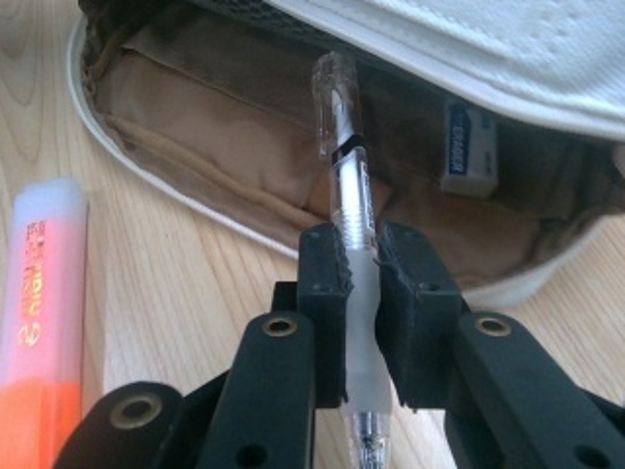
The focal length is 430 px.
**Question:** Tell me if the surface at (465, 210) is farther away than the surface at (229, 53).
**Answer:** no

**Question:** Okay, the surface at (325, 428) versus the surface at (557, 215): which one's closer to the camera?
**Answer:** surface at (325, 428)

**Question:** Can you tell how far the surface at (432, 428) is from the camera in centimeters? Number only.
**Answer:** 12.3

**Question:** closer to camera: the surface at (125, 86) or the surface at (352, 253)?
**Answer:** surface at (352, 253)

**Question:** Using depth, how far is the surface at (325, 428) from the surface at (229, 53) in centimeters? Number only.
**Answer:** 16.5

